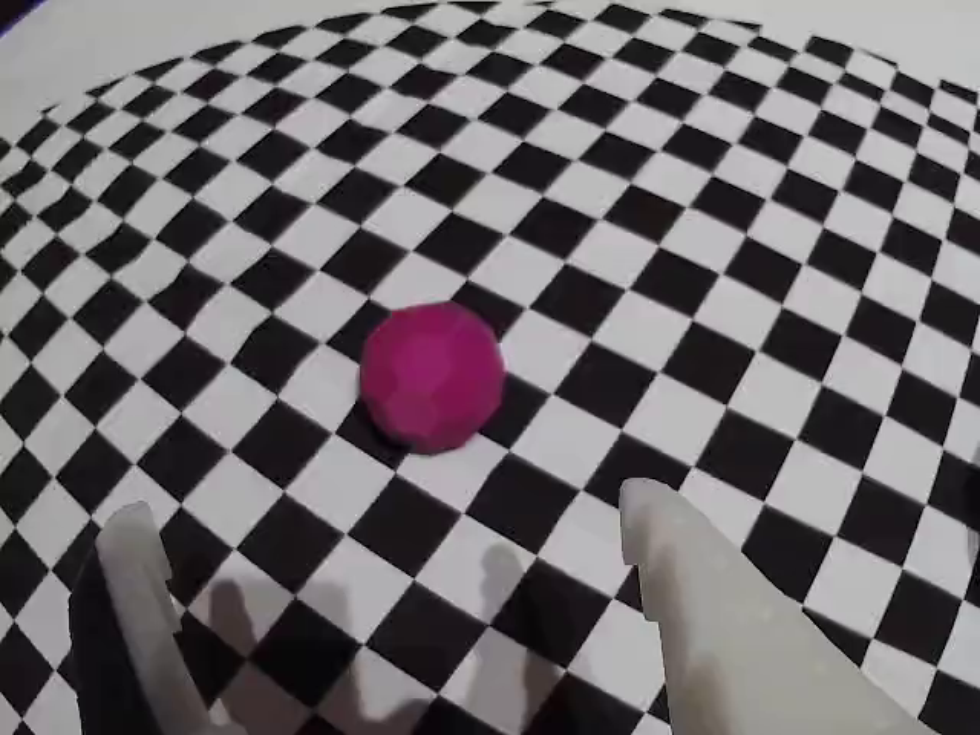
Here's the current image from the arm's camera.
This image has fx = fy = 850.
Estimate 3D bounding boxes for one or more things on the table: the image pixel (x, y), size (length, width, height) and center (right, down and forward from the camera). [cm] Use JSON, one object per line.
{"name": "magenta faceted ball", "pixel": [432, 374], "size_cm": [3.2, 2.6, 3.3], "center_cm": [-1.3, 0.6, 19.6]}

